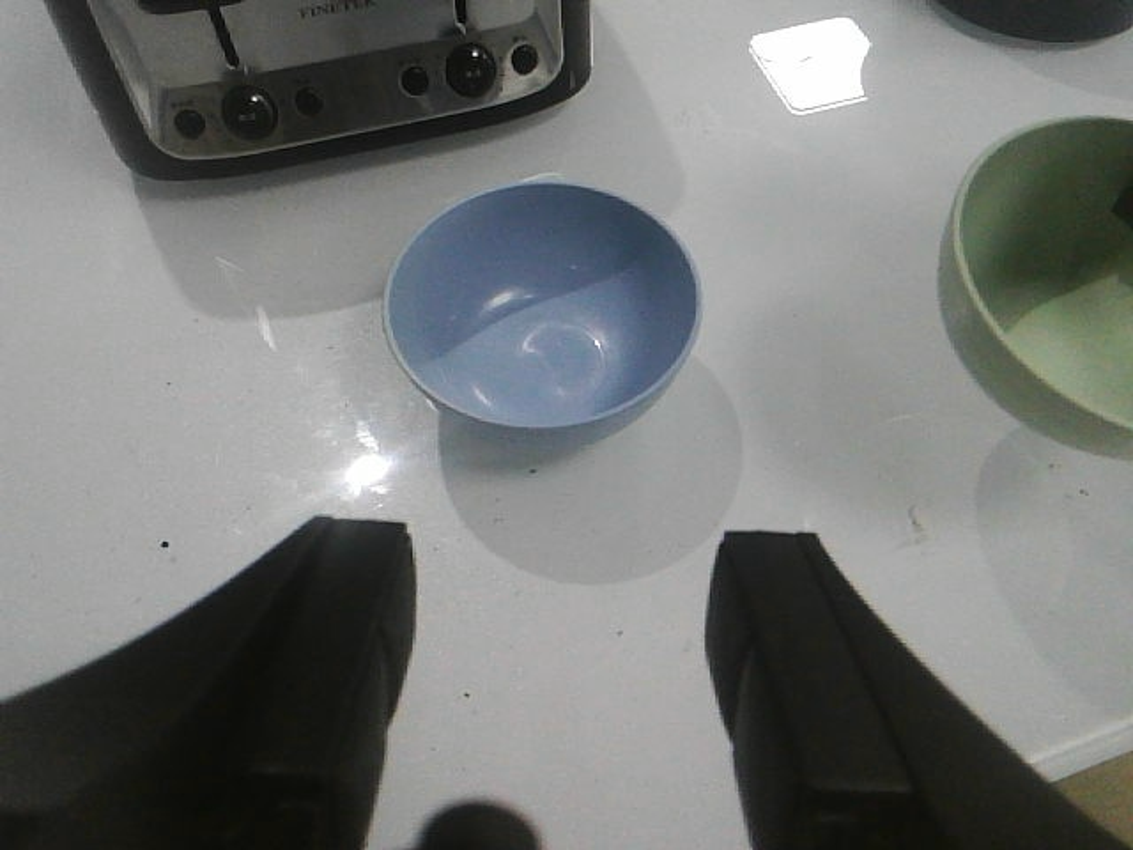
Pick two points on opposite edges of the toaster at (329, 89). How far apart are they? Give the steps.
True span ≈ 25.1 cm
Endpoints: (87, 89), (578, 89)
Span in the image = 578 - 87 = 491 px
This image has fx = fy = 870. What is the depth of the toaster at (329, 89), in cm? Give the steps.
Depth = focal length × true span / span in the image = 870 × 25.1 / 491 = 44.5 cm
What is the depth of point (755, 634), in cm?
9.2
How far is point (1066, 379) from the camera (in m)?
0.36
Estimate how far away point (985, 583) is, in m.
0.35
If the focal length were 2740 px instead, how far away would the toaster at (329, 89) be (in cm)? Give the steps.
Depth = focal length × true span / span in the image = 2740 × 25.1 / 491 = 140.1 cm
